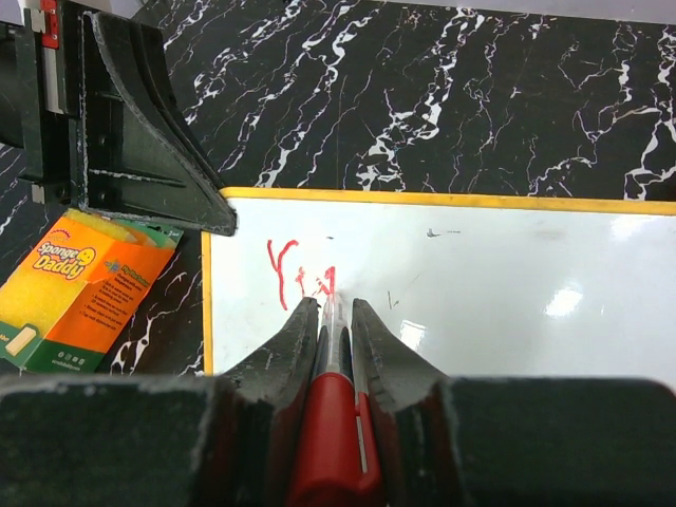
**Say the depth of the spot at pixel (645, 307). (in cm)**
It's about 18.8cm away.

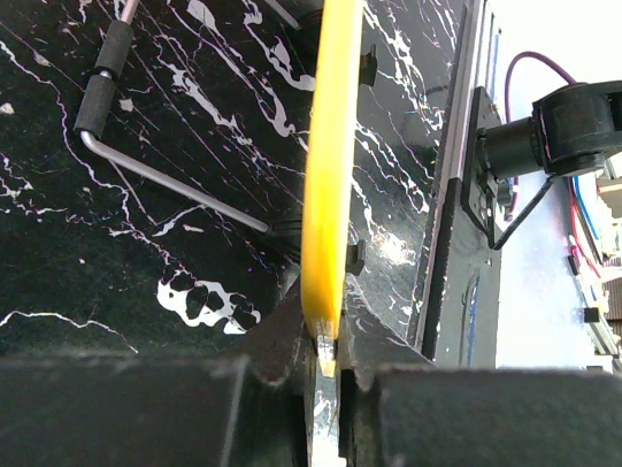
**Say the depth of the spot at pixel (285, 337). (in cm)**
It's about 9.4cm away.

